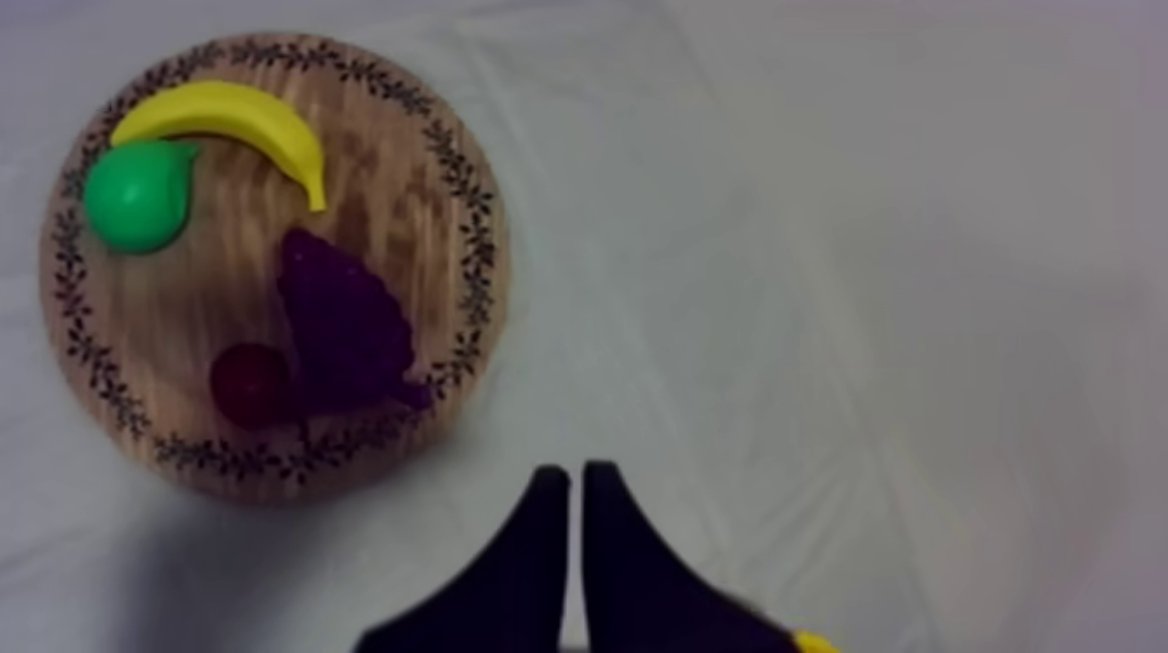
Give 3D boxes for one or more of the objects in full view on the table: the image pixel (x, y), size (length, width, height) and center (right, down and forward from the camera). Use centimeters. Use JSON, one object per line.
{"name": "yellow object", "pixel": [251, 115], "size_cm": [14.5, 5.4, 3.0], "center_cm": [-21.7, -11.6, 35.9]}

